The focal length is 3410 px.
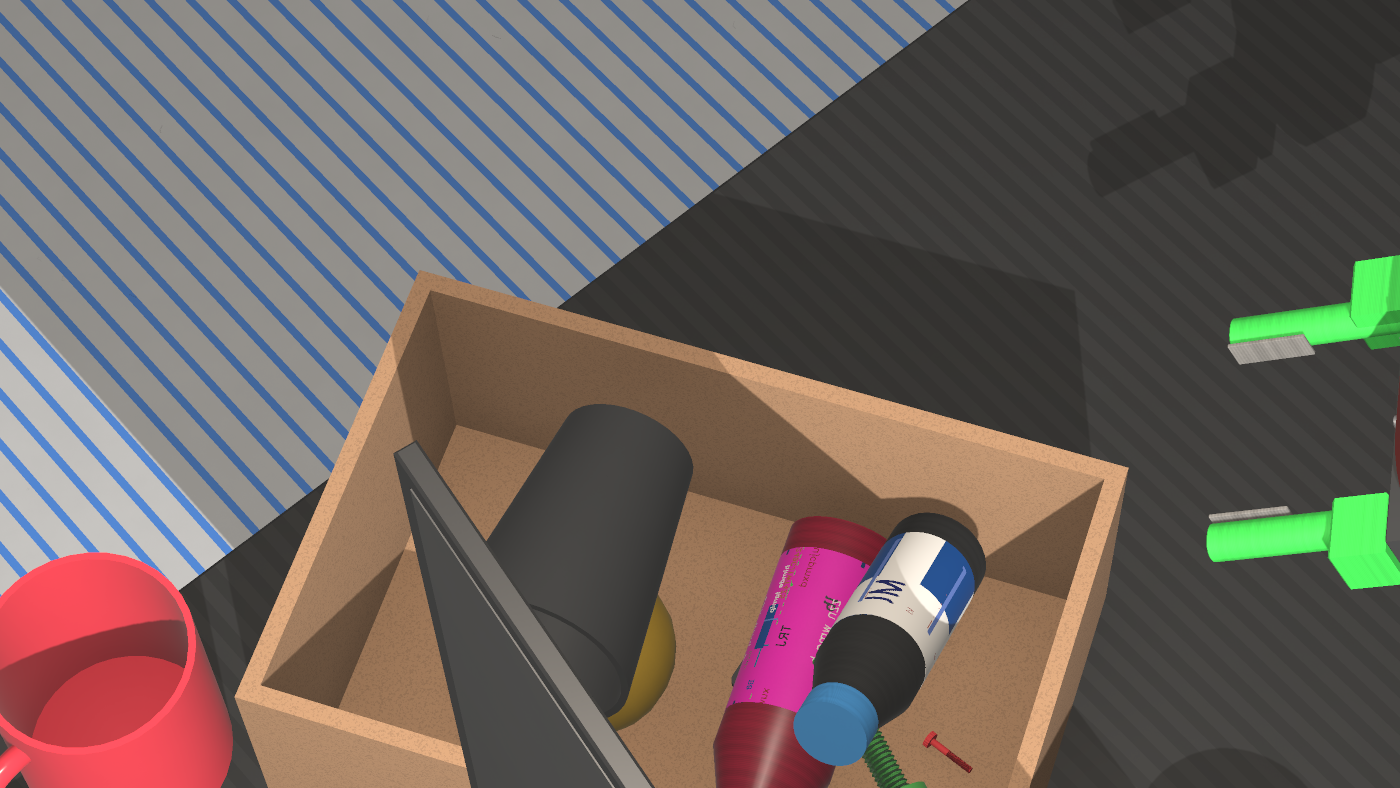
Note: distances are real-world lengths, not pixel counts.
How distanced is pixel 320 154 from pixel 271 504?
30.0 centimetres

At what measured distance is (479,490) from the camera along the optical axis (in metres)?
1.480

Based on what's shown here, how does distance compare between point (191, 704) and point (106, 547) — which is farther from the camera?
point (106, 547)

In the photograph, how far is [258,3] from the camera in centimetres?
267.9

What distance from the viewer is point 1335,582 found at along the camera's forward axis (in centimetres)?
145.1

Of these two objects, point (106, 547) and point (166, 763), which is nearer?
point (166, 763)

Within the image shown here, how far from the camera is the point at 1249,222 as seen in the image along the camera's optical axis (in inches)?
60.52

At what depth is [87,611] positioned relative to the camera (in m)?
1.403

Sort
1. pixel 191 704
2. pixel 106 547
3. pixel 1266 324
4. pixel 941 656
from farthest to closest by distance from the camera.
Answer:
pixel 106 547
pixel 941 656
pixel 191 704
pixel 1266 324

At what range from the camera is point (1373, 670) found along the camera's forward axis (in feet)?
4.693

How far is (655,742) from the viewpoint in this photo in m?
1.421

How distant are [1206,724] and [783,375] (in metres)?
0.235

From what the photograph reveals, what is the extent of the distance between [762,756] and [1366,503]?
11.81 inches

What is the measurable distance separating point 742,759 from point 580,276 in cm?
121.3

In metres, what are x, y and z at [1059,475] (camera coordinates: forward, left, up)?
(1.353, -0.143, -0.032)

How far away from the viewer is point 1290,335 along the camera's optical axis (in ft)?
4.050

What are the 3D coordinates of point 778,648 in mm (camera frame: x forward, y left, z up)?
(1384, -32, -103)
